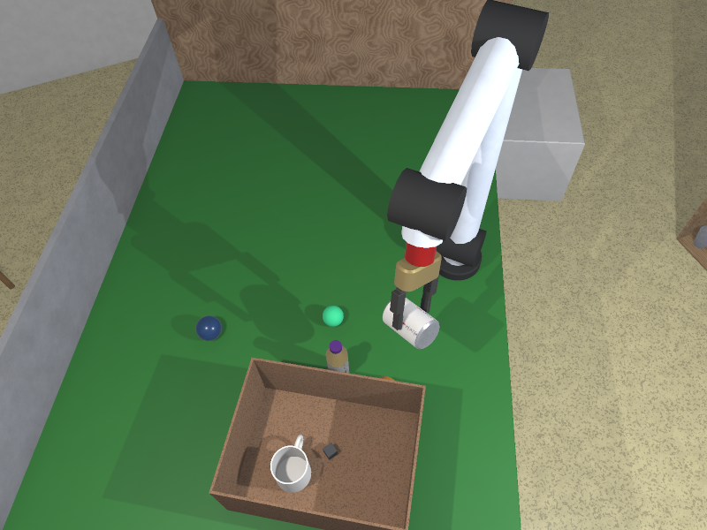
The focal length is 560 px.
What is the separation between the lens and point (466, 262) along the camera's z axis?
1519 mm

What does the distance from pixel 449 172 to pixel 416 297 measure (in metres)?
0.599

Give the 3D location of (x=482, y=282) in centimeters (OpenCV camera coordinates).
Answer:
(36.3, 4.9, 157.9)

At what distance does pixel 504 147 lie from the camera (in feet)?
8.489

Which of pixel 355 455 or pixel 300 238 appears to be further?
pixel 300 238

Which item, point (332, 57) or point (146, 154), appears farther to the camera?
point (332, 57)

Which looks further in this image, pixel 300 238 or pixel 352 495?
pixel 300 238

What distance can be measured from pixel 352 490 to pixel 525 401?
121.9 centimetres

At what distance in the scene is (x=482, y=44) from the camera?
107.3cm

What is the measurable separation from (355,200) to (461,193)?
2.585ft

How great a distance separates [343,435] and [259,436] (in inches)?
7.97

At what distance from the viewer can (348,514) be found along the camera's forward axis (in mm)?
1245

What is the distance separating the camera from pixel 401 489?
1.271 meters

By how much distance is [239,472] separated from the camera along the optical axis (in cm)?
129.2

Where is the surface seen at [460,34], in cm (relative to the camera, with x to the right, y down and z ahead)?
(35.8, -77.0, 186.6)

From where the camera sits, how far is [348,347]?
1478 mm

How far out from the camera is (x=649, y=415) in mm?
2221
